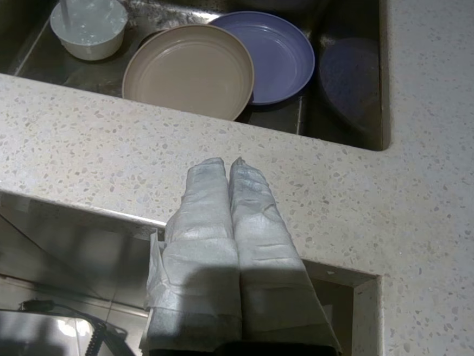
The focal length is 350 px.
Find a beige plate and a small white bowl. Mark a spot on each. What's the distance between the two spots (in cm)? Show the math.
Beige plate: pixel (188, 73), depth ≈ 51.5 cm
Small white bowl: pixel (92, 43), depth ≈ 53.4 cm
Offset across the image ≈ 15.7 cm
Depth offset = 53.4 − 51.5 = 1.9 cm
Total distance = √(offset across the image² + depth offset²) = √(15.7² + 1.9²) = 15.8 cm
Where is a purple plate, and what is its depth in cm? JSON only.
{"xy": [275, 42], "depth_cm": 56.8}
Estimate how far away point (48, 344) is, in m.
0.715
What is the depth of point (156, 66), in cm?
52.6
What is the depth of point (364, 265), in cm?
22.8
